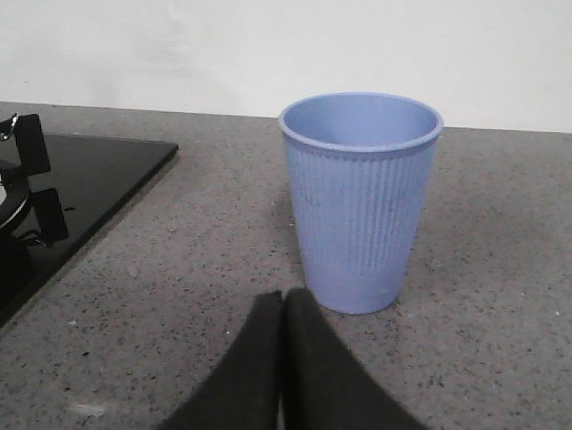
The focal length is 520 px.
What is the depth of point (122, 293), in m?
0.311
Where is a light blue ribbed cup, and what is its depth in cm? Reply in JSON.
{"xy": [351, 249], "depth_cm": 26.1}
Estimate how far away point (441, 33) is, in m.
0.488
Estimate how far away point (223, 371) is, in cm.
7.5
